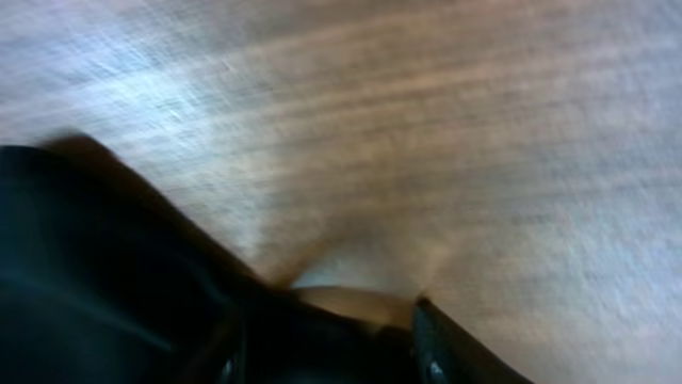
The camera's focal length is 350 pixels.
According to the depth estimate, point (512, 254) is 9 centimetres from the camera.
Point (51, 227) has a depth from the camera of 9 centimetres.
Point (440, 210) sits 8 centimetres from the camera.
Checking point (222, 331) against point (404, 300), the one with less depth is point (222, 331).
